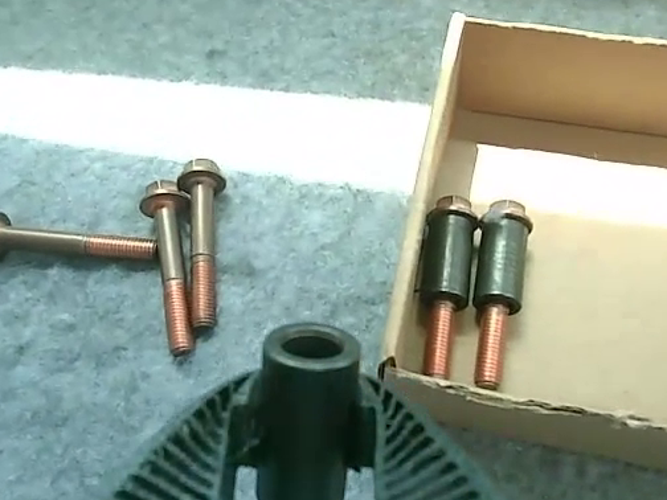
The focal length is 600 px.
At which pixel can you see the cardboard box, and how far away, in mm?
(563, 45), 242 mm

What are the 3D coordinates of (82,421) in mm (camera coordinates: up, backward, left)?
(-61, -212, 90)

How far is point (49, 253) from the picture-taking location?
0.246 metres

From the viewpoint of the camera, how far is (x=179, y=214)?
0.250 m

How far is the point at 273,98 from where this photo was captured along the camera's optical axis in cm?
29.3

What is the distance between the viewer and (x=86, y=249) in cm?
24.3

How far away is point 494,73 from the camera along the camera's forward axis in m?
0.261

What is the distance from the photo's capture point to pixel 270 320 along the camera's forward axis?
0.231 meters

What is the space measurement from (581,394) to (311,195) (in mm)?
134

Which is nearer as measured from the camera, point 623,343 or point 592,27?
point 623,343

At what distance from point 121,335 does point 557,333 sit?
6.53 inches

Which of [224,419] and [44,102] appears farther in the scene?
[44,102]

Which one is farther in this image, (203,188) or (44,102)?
(44,102)

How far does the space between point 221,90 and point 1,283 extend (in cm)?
13.3

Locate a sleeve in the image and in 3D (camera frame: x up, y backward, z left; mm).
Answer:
[312, 449], at (-38, -114, 4)

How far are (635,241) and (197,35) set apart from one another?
23.4 cm

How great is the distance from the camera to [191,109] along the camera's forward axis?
0.291 m

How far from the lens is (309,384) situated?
109mm

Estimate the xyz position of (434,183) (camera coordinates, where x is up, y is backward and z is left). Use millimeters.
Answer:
(29, -261, -44)
